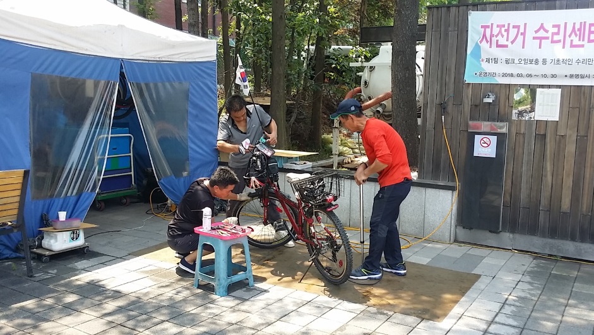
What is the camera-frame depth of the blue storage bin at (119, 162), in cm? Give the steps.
Edges: (106, 163), (131, 161)
Physical span parallel to the image plane ~ 36.1 cm
Span in the image = sqrt((131 - 106)**2 + (163 - 161)**2) = 25 px
Focal length ~ 510 px
Distance = focal length * physical span / span in the image = 510 * 36.1 / 25 = 736.4 cm
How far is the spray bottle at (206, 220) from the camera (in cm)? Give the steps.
Edges: (206, 207), (207, 230)
Physical span parallel to the image plane ~ 20.0 cm
Span in the image = sqrt((207 - 206)**2 + (230 - 207)**2) = 23 px
Distance = focal length * physical span / span in the image = 510 * 20.0 / 23 = 443.5 cm
